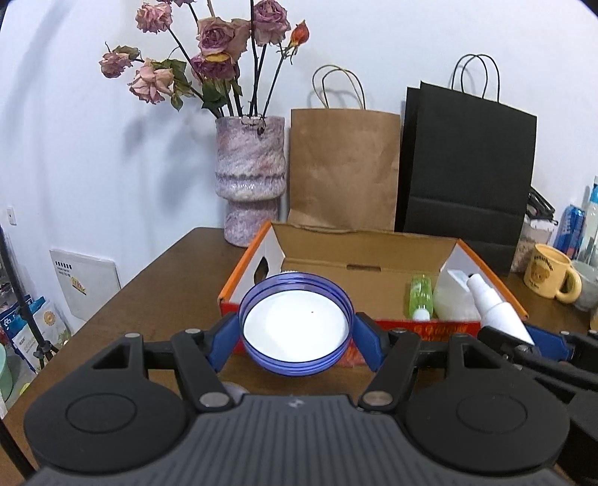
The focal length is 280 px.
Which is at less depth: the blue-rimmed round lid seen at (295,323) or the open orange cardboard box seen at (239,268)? the blue-rimmed round lid
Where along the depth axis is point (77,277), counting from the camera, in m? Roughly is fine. 0.80 meters
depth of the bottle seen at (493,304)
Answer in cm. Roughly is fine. 16 centimeters
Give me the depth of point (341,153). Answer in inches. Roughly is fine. 19 inches
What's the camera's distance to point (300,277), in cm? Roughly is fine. 17 centimeters
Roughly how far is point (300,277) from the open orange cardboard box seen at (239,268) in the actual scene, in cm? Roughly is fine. 14 centimeters
